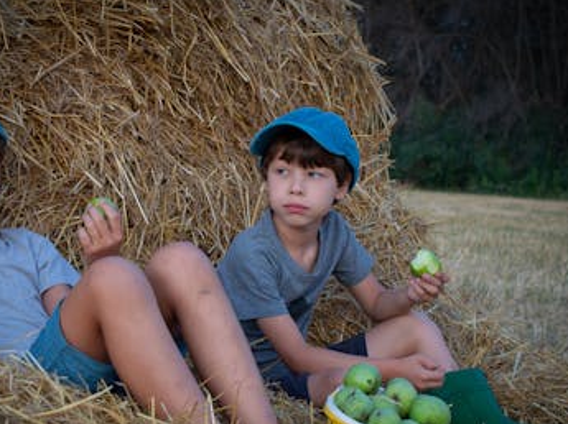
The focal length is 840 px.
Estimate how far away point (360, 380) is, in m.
2.125
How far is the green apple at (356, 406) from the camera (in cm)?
200.2
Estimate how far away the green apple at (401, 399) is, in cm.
206.8
